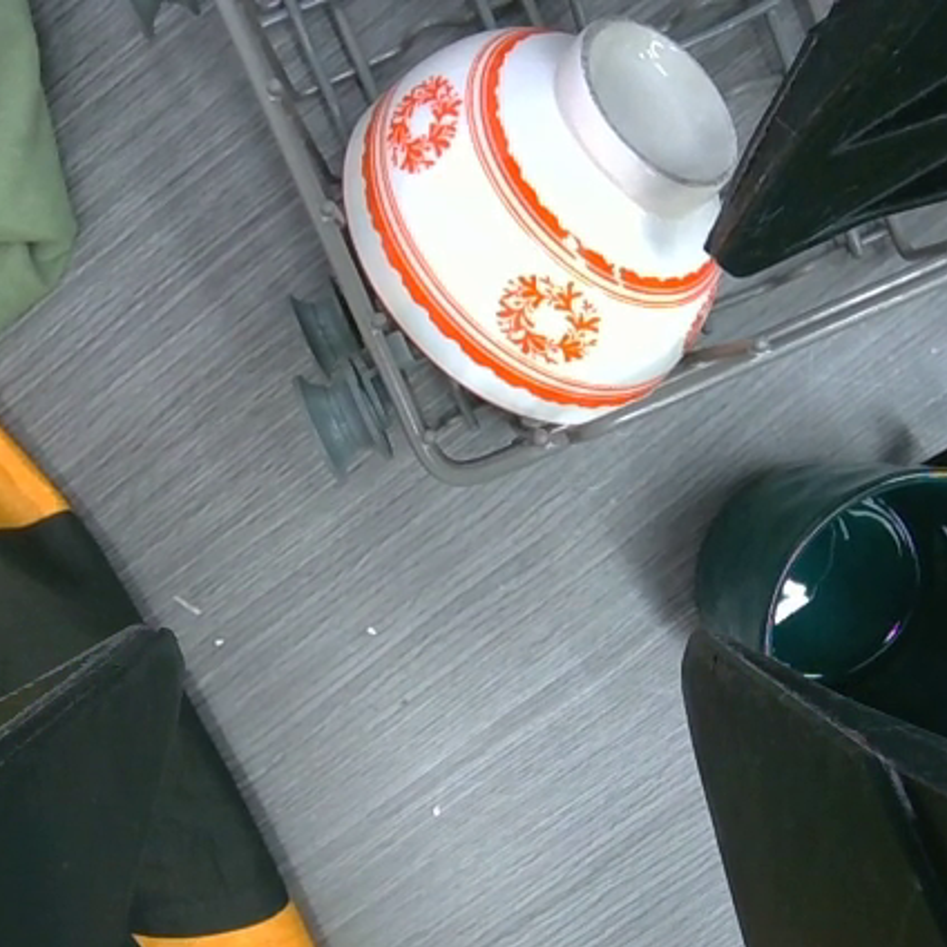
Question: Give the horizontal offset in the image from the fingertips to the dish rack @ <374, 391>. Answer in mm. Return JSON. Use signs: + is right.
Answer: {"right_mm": -15}

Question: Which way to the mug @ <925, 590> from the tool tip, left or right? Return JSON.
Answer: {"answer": "right"}

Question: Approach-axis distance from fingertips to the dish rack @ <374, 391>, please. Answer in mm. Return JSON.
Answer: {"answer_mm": 87}

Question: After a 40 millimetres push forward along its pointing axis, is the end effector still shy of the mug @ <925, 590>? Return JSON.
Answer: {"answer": true}

